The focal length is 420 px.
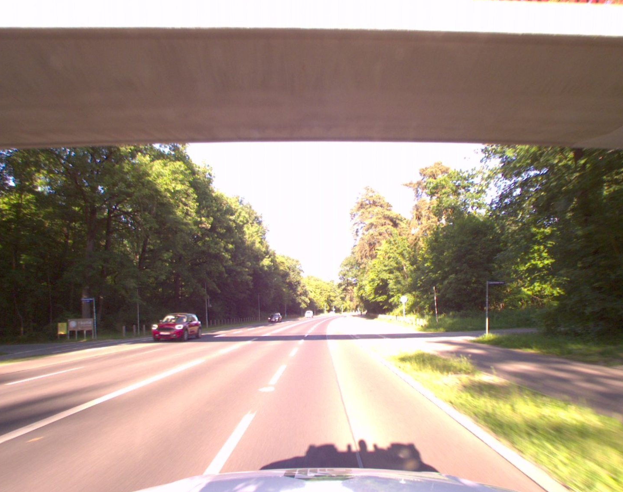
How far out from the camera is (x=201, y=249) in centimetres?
4267

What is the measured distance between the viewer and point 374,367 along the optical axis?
1128 cm

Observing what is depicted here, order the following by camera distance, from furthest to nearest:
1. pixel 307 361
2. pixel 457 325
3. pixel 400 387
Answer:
pixel 457 325 → pixel 307 361 → pixel 400 387

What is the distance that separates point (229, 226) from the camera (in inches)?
1941

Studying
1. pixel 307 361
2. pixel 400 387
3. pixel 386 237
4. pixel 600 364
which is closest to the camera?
pixel 400 387

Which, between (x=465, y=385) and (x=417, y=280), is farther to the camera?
(x=417, y=280)

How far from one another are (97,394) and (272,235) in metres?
70.5

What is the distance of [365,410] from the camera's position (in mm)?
6170

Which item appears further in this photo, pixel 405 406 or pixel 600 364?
pixel 600 364

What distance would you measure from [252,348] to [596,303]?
12.8 metres

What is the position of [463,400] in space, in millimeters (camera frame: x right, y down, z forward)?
(2555, 2560, 6720)

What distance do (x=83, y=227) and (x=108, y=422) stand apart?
37035mm

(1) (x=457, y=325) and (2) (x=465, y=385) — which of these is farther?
(1) (x=457, y=325)

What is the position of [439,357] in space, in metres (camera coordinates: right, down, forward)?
(3.88, 3.35, 12.31)

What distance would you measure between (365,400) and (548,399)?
295cm

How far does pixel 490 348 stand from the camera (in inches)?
613

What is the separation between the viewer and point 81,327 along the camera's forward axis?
28.0 m

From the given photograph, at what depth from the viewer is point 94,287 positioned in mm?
30798

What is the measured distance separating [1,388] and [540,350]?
15447mm

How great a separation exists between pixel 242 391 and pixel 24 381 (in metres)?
5.58

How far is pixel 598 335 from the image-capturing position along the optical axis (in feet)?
45.7

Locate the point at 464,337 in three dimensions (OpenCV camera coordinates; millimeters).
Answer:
(8399, 4977, 22449)

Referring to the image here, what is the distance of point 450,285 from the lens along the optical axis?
3845 centimetres
